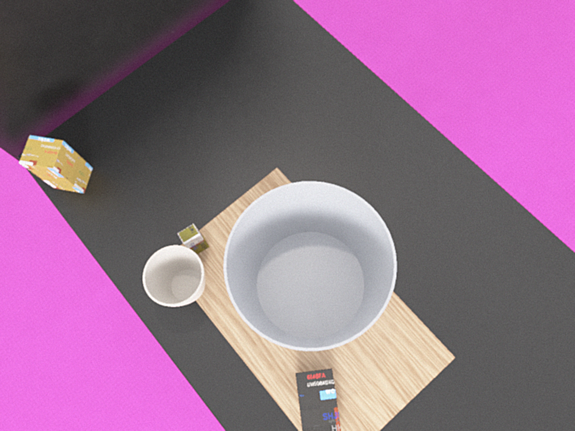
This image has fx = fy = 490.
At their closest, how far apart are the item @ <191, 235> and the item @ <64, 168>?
199 millimeters

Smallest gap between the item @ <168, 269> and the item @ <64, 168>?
193 millimeters

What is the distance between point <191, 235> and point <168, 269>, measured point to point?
72 millimeters

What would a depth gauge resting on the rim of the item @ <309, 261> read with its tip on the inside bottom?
149 millimeters

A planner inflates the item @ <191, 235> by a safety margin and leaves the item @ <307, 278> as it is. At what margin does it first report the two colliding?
69 millimeters

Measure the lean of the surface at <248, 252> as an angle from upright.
9 deg

